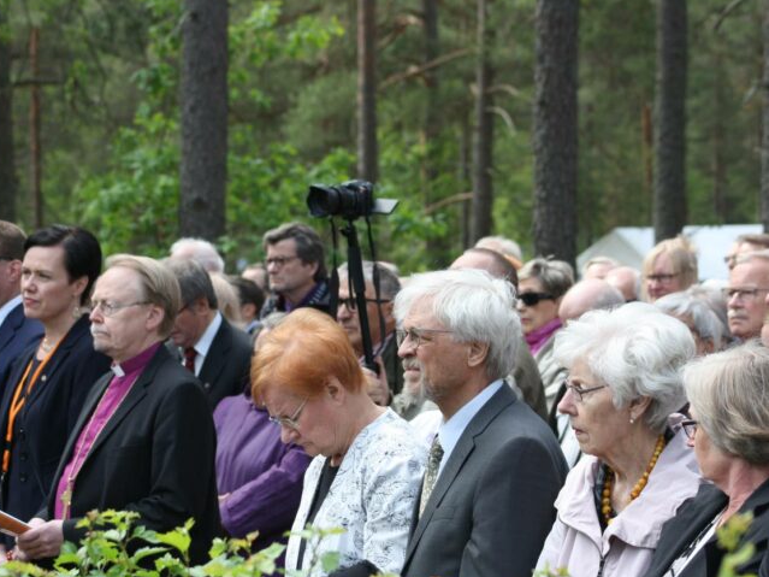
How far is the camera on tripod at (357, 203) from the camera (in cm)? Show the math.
Edge pixels: (309, 210), (398, 200)
Real span ≈ 36.7 cm
Apparent span = √((398 − 309)² + (210 − 200)²) = 90 px
Focal length ≈ 1300 px
Distance = focal length × real span / apparent span = 1300 × 36.7 / 90 = 530.1 cm
